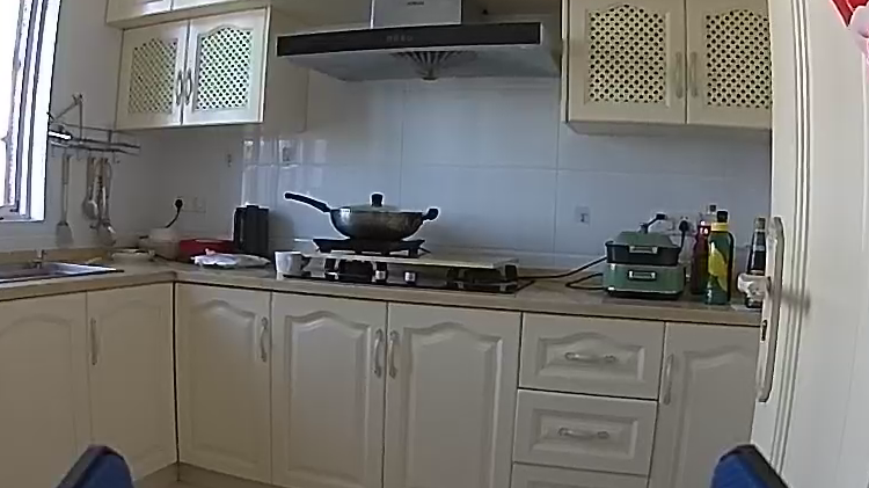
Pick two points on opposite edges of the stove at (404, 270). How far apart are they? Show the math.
Actual span: about 65.7 cm
Opposite edges: (316, 266), (519, 276)
Span in the image = sqrt((519 - 316)^2 + (276 - 266)^2) = 203 px
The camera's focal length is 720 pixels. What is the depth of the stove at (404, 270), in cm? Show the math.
Distance from the camera = focal length * actual span / span in the image = 720 * 65.7 / 203 = 233.0 cm
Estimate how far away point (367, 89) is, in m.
2.70
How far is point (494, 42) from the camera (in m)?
2.07
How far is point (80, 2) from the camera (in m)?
2.53
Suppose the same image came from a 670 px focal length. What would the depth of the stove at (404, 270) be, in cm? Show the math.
Distance from the camera = focal length * actual span / span in the image = 670 * 65.7 / 203 = 216.8 cm
